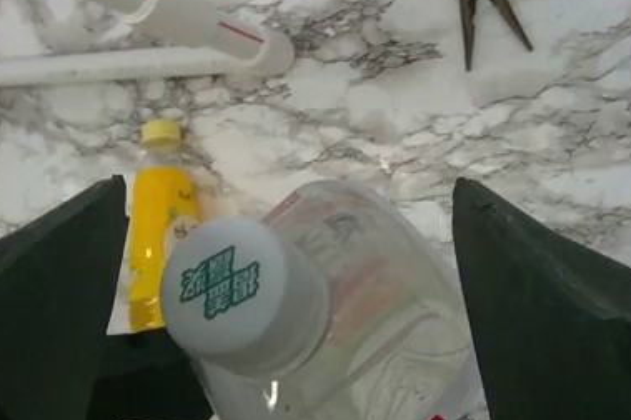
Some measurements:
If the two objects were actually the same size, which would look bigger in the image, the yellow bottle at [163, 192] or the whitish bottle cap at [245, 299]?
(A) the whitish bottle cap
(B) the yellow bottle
(A)
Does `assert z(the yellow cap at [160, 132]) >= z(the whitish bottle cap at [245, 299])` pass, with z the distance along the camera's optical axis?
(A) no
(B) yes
(B)
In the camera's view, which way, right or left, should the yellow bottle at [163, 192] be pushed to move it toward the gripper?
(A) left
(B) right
(B)
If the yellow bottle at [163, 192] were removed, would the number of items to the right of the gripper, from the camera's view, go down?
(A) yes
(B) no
(B)
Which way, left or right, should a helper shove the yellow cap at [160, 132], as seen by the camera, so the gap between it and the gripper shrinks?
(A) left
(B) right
(B)
